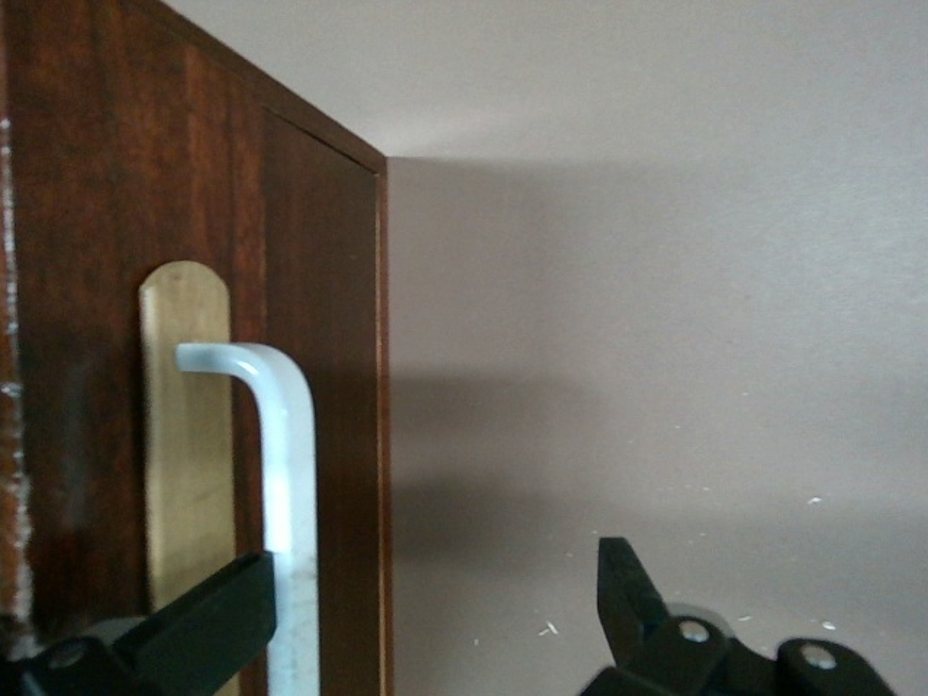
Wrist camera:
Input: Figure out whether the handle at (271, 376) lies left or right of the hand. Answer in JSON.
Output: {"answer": "left"}
